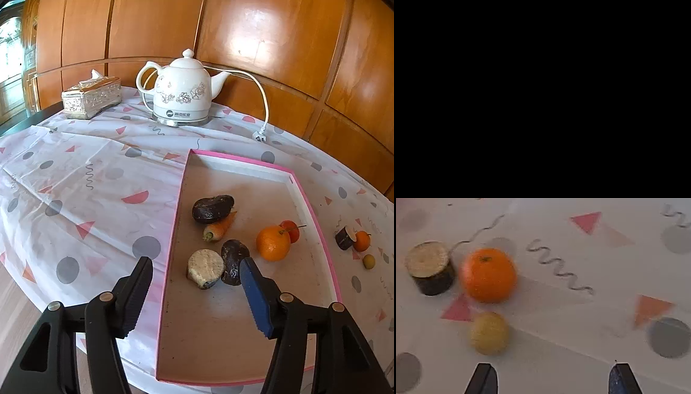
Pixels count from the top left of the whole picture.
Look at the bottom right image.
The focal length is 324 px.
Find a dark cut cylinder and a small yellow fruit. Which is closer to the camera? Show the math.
Dark cut cylinder: at (429, 269), depth ≈ 22.8 cm
Small yellow fruit: at (488, 333), depth ≈ 20.0 cm
Compare the depths: 20.0 < 22.8
Closer to the camera: small yellow fruit
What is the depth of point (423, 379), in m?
0.205
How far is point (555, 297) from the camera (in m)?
0.231
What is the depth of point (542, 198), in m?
0.289
